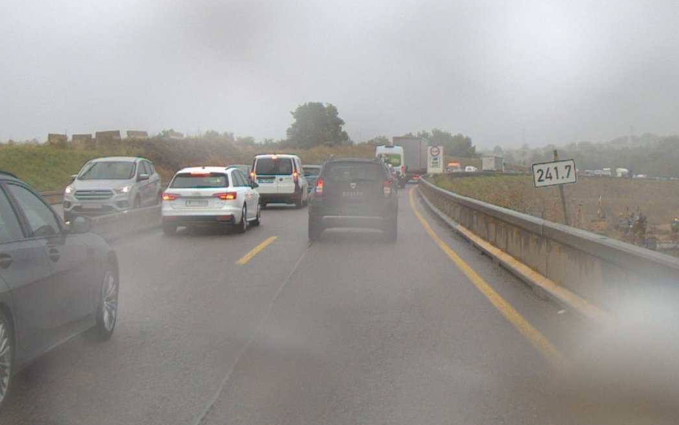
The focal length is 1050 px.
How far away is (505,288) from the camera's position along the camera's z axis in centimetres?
1418

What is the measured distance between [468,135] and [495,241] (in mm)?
3126

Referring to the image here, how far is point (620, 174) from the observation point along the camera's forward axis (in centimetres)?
1402

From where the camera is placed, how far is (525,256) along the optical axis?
14.1 metres

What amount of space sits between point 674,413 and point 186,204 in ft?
53.7

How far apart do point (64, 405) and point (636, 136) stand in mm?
9409

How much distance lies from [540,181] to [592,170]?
71cm

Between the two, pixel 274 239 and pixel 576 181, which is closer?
pixel 576 181

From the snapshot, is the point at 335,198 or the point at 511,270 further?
the point at 335,198

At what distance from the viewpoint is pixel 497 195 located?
46.8 feet

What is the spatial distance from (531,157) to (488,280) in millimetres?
1694

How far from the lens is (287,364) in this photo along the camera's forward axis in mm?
7955

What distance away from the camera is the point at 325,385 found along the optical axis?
24.0ft

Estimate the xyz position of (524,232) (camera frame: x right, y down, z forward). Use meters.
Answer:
(2.50, 0.26, 14.18)

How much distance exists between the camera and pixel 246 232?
22178 millimetres

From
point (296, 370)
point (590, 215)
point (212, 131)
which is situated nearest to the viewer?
point (296, 370)

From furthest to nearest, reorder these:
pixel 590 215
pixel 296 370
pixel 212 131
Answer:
pixel 212 131 → pixel 590 215 → pixel 296 370

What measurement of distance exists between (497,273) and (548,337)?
5.12m

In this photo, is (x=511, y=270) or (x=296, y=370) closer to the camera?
(x=296, y=370)

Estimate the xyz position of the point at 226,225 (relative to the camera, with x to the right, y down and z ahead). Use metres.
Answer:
(-2.36, 0.26, 22.13)

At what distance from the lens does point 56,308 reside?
7454 millimetres

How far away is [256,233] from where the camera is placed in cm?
2289

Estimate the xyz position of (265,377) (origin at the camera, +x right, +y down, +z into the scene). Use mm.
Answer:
(-535, 1131, 7683)
